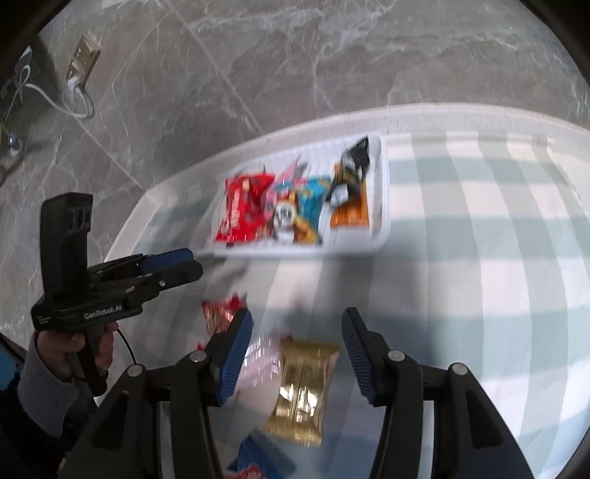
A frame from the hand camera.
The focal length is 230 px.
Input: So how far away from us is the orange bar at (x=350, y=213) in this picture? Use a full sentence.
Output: From where the picture was taken, the orange bar at (x=350, y=213) is about 238 mm away.
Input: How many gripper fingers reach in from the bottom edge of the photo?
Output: Two fingers.
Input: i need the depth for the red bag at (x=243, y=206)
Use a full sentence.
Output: The red bag at (x=243, y=206) appears at a camera distance of 267 mm.
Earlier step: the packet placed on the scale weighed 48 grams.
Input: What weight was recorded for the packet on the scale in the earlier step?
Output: The recorded weight was 48 grams.
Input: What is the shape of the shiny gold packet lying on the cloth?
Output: It is roughly rectangular.
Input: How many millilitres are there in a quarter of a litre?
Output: There are 250 millilitres in a quarter of a litre.
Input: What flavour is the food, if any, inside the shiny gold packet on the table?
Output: I can't tell what flavour it might be from the photo.
